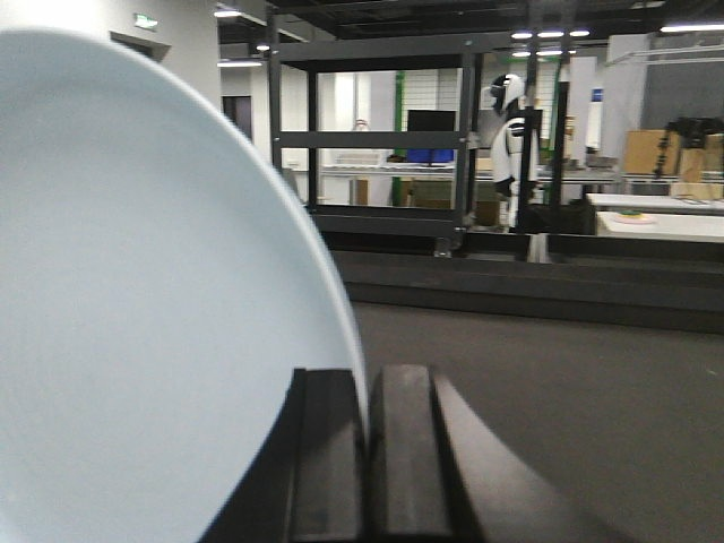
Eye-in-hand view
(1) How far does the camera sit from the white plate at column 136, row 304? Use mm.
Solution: About 157 millimeters
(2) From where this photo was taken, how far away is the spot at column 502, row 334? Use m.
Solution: About 0.999 meters
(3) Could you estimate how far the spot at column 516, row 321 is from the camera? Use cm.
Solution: About 105.6 centimeters
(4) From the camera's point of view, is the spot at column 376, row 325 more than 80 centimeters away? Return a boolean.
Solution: True
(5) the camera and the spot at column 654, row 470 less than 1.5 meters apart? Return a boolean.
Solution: True
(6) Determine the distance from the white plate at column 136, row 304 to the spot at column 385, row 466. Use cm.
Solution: About 10.1 centimeters
